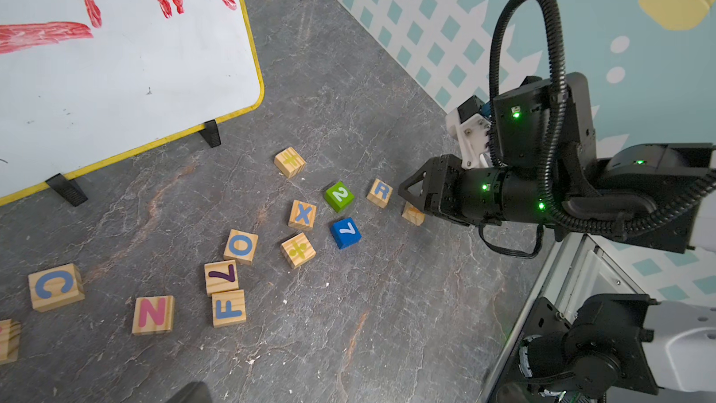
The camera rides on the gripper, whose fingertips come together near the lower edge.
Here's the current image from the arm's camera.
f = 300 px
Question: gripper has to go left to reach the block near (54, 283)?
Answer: yes

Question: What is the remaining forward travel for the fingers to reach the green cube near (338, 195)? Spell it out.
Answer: thirty-one centimetres

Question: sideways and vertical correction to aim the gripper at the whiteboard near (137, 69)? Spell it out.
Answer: twenty-two centimetres to the left, then nine centimetres up

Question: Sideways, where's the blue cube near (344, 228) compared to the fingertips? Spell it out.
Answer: one centimetre to the left

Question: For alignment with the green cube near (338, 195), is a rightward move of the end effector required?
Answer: no

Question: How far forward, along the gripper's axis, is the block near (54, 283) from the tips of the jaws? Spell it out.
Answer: fifteen centimetres

